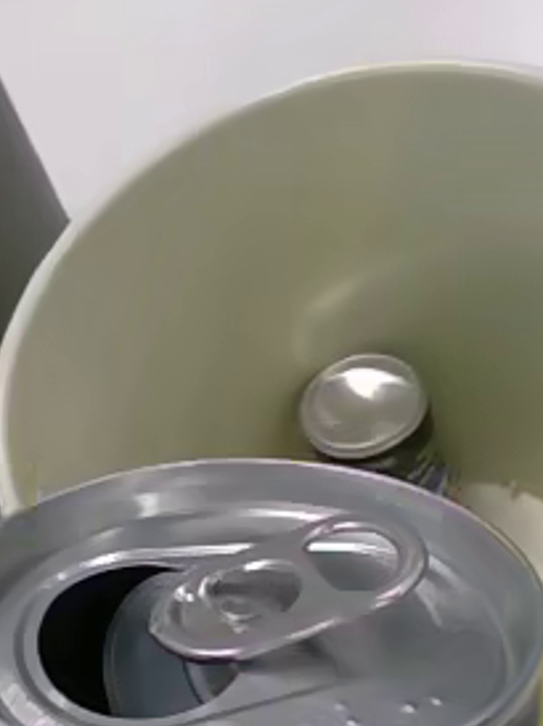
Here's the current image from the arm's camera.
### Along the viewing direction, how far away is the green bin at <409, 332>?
It's roughly 0.416 m from the lens.

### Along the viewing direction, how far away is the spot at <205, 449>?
It's roughly 0.401 m from the lens.

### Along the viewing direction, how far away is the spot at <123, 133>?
It's roughly 0.725 m from the lens.

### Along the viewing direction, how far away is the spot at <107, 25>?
It's roughly 0.802 m from the lens.

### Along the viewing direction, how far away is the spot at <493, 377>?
It's roughly 0.420 m from the lens.

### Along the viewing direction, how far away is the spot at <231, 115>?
It's roughly 0.346 m from the lens.

